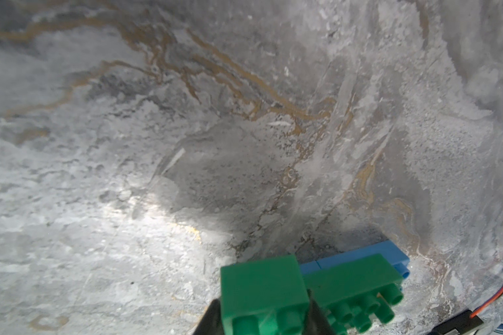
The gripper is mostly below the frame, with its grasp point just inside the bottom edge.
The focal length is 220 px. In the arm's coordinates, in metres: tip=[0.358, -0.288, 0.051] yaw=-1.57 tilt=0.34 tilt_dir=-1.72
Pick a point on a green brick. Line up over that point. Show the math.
Green brick: pixel (264, 301)
Going straight down, the gripper lands at: (265, 313)
Gap right in the image ≈ -0.002 m
Gap up in the image ≈ 0.013 m
Image right, in the arm's axes = (cos(yaw), sin(yaw)) = (cos(-1.57), sin(-1.57)) = (0.001, -1.000)
Image up, in the arm's axes = (-sin(yaw), cos(yaw)) = (1.000, 0.001)
Move = gap right * image right + gap up * image up = -0.002 * (0.001, -1.000) + 0.013 * (1.000, 0.001) = (0.013, 0.002) m
New position = tip + move = (0.358, -0.288) + (0.013, 0.002) = (0.371, -0.286) m
Length of the move = sqrt(0.013^2 + 0.002^2) = 0.013 m
Already lined up (within 0.02 m)? 0.013 < 0.02, so yes
